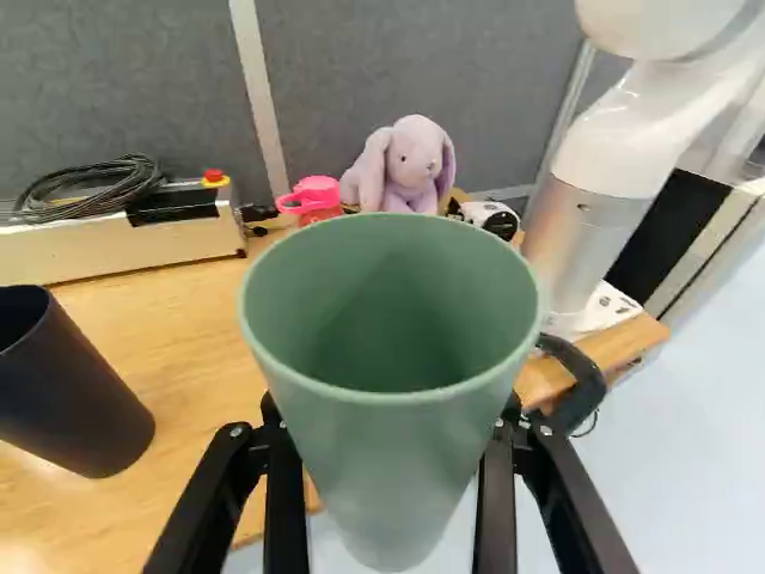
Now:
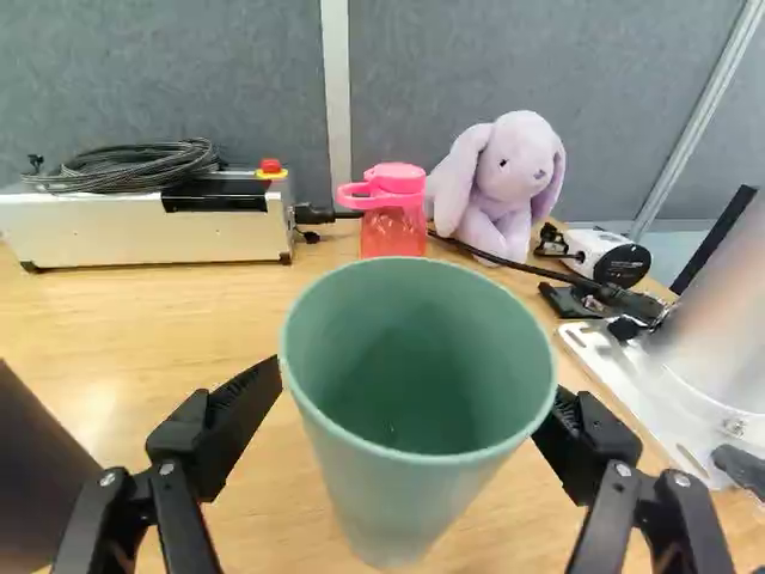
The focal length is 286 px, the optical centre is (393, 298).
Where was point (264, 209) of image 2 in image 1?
[217, 215]
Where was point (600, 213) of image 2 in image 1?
[503, 182]
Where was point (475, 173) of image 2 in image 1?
[384, 167]
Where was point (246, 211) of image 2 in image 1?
[202, 217]
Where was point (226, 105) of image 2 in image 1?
[160, 122]
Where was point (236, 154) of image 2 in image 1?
[178, 166]
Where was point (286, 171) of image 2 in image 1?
[227, 178]
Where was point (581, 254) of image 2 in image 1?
[471, 221]
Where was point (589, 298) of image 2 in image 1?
hidden
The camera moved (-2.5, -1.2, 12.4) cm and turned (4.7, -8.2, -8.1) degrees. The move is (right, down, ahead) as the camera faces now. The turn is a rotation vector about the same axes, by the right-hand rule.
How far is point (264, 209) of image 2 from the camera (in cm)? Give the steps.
Match in image 1: (217, 215)
Lens distortion: small
Without the rotation = (217, 215) rotated by (-4.7, 8.2, 8.1) degrees = (282, 226)
Parallax in x = 282 - 264 = 18 px
Pixels from centre = 282 - 393 = -111 px
Depth = (focal length × move right - pixels from centre × move ahead) / parallax = (286 × (-2.5) - (-111) × 12.4) / 18 = (-715 - (-1376.4)) / 18 = 661.4 / 18 = 36.7 cm
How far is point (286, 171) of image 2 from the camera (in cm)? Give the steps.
Match in image 1: (227, 178)
Lens distortion: small
Without the rotation = (227, 178) rotated by (-4.7, 8.2, 8.1) degrees = (297, 194)
Parallax in y = 194 - 171 = 23 px
Pixels from centre = 194 - 298 = -104 px
Depth = (focal length × move down - pixels from centre × move ahead) / parallax = (286 × (-1.2) - (-104) × 12.4) / 23 = (-343.2 - (-1289.6)) / 23 = 946.4 / 23 = 41.1 cm
